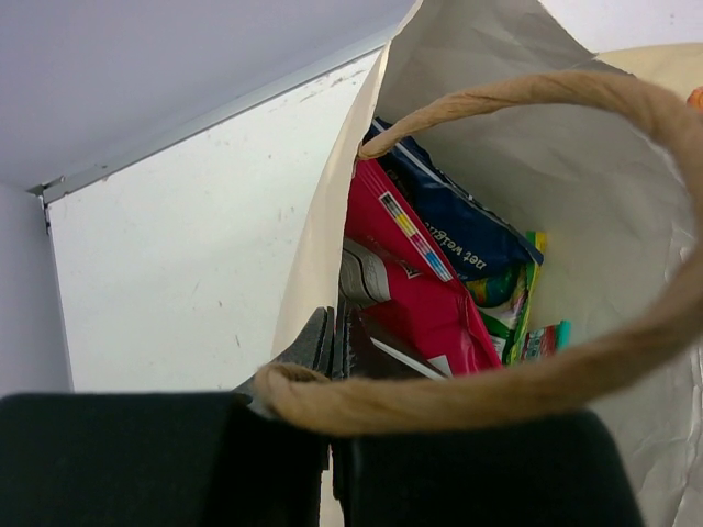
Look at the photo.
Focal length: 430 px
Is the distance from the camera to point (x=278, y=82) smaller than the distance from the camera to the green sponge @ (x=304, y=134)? Not in view.
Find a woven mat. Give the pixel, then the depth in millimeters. Not in view.
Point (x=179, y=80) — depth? Around 509 millimeters.
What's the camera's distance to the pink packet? Around 237 millimeters.
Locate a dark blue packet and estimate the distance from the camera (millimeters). (x=461, y=236), 278 millimeters
